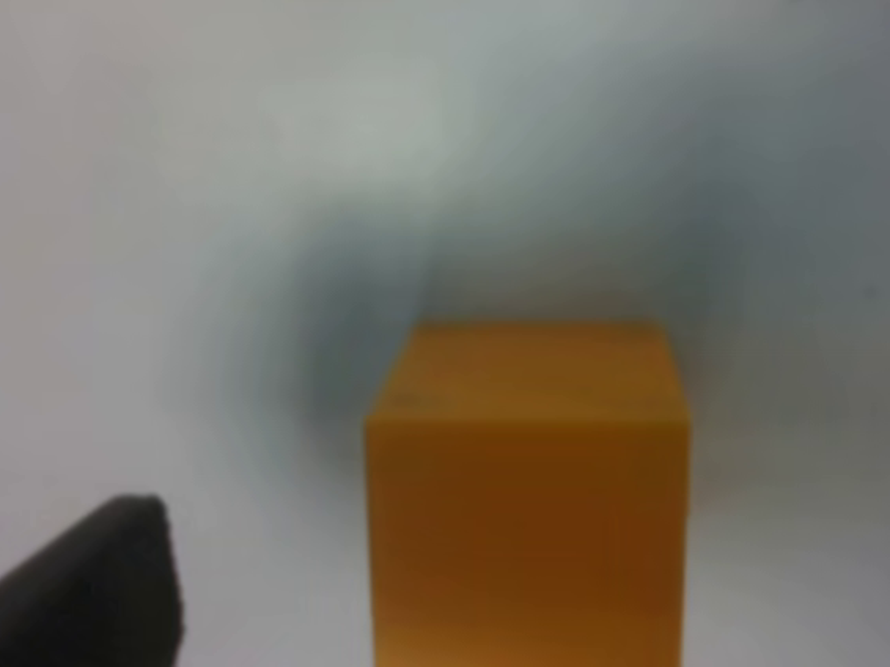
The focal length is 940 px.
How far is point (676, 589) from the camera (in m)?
0.116
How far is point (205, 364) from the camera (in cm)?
15.5
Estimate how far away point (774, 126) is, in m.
0.139
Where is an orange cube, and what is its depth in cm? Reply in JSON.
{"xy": [527, 494], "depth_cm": 11.5}
